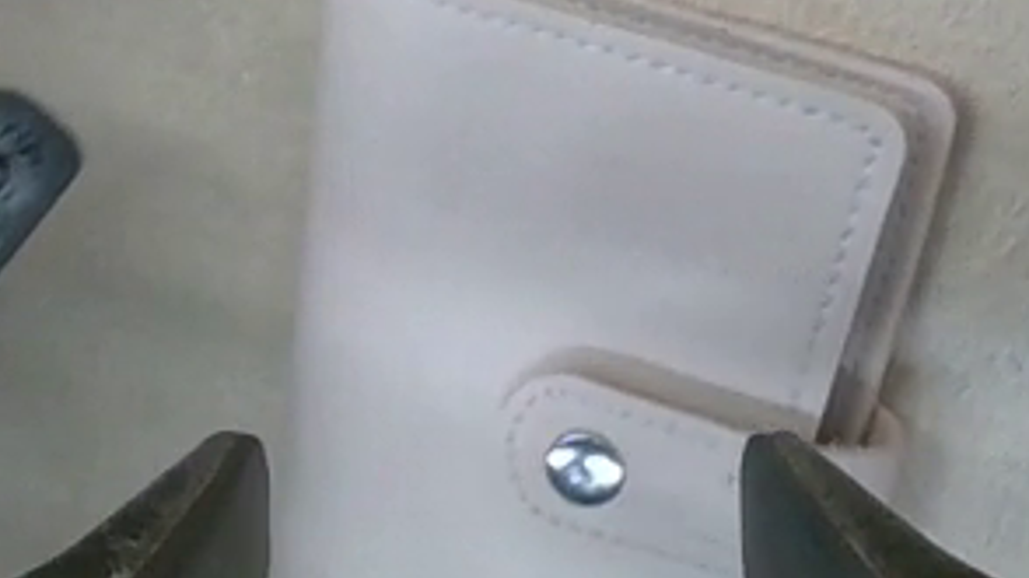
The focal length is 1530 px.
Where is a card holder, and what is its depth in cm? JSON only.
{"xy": [628, 180], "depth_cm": 18.0}
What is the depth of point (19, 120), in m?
0.178
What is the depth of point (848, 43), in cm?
17.7
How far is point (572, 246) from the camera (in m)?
0.185
